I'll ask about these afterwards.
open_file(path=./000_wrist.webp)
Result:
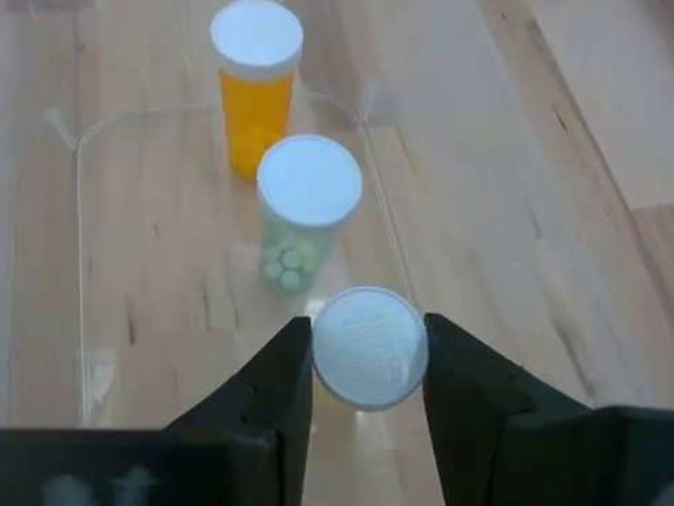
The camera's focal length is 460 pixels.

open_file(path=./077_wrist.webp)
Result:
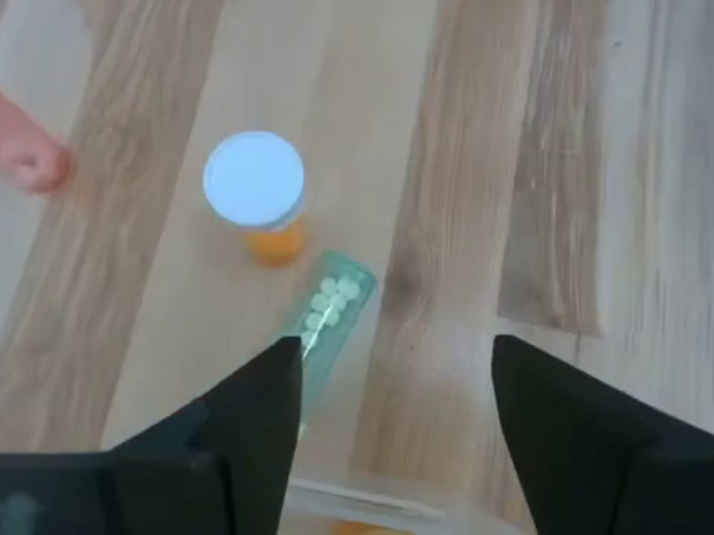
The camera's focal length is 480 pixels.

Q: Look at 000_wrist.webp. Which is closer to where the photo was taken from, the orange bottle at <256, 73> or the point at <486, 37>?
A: the orange bottle at <256, 73>
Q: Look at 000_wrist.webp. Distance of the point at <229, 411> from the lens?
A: 6.2 cm from the camera.
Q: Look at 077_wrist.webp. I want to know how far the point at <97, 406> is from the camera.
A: 16.5 cm from the camera.
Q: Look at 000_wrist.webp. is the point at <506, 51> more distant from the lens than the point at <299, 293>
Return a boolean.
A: True
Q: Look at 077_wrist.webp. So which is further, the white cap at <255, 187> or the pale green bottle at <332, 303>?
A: The pale green bottle.
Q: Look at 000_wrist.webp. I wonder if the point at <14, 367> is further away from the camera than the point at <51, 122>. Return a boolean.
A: False
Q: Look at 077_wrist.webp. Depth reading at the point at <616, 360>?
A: Maybe 18.3 cm.
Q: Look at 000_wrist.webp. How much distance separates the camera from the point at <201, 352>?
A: Close to 15.4 cm.
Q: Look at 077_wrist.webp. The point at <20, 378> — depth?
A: Around 16.5 cm.
